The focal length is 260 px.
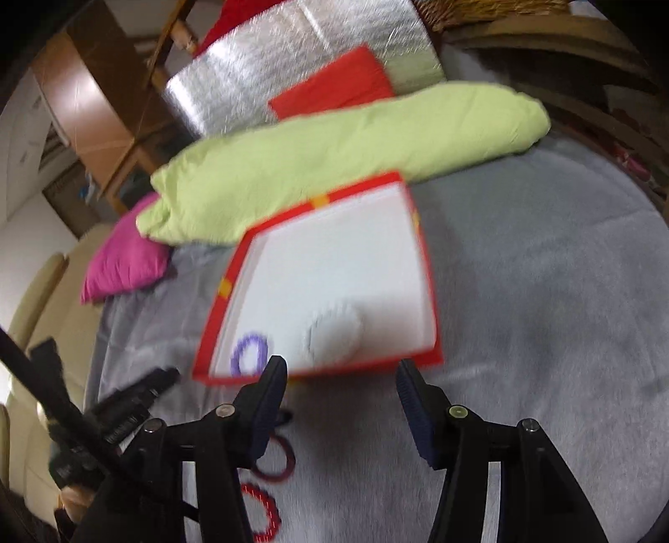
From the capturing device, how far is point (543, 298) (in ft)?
0.531

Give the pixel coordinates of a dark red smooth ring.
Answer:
(278,462)

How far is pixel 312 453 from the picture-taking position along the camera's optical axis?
172mm

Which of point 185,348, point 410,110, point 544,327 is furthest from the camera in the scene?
point 185,348

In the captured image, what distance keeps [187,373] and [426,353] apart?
12.49 inches

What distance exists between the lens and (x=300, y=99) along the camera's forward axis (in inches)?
26.84

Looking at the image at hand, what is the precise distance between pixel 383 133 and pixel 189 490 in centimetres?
50.8

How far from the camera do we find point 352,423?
0.575ft

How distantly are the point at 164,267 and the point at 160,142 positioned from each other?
64.4cm

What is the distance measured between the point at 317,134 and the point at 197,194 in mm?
255

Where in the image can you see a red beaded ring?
(261, 514)

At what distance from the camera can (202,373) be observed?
0.261 m

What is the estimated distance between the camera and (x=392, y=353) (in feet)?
0.637

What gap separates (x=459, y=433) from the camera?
0.213 feet

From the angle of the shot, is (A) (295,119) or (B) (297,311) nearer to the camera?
(B) (297,311)

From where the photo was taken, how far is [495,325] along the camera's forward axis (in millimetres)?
172

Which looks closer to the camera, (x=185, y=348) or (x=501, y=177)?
(x=501, y=177)

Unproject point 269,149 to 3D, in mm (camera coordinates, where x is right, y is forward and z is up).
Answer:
(-115, 369, 242)

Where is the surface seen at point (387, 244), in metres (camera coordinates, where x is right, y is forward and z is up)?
(0.053, 0.272, 0.054)
